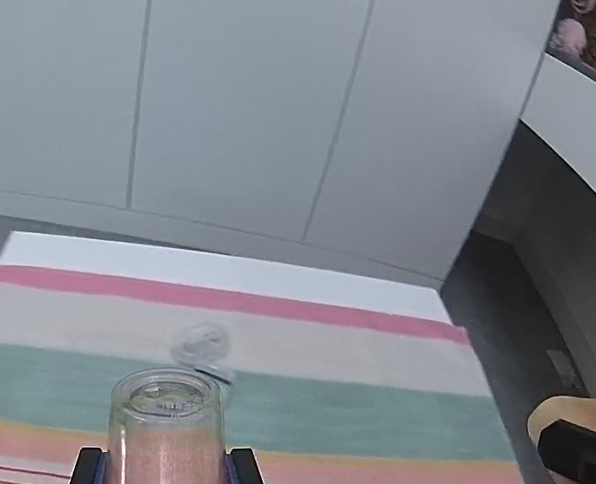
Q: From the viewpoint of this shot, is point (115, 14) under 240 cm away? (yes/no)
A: Yes.
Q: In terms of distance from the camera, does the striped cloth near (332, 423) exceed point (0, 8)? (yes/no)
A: No.
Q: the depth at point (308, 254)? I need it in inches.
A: 56.0 in.
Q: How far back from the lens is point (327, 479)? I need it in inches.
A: 15.6 in.
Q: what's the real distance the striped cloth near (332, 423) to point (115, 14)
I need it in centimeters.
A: 99.3 cm.
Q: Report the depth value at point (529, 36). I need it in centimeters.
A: 110.1 cm.
